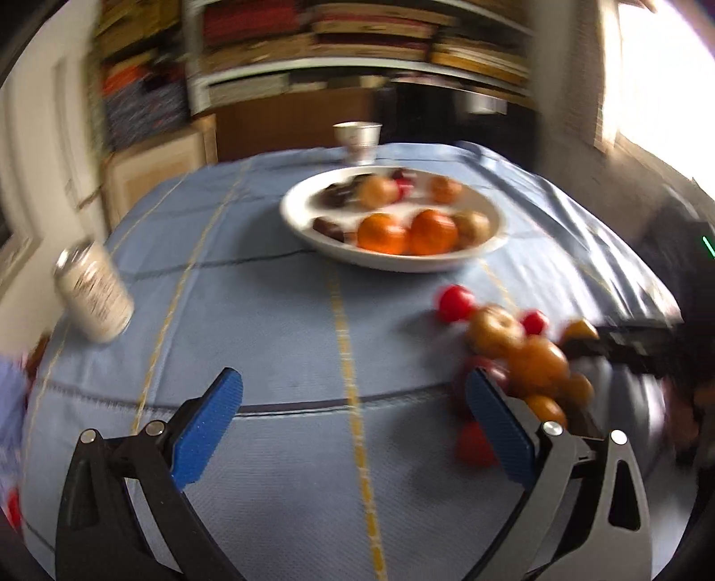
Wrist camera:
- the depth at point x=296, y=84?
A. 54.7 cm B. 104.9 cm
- B.
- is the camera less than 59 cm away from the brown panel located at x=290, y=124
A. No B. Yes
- A.
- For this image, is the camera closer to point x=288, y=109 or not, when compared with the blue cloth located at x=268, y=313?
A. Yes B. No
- B.
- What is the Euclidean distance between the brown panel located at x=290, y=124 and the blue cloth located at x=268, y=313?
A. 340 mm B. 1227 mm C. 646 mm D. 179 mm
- B.
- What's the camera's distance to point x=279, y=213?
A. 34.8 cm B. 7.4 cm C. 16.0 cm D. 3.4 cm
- A.
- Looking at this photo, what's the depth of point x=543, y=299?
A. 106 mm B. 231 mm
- B.
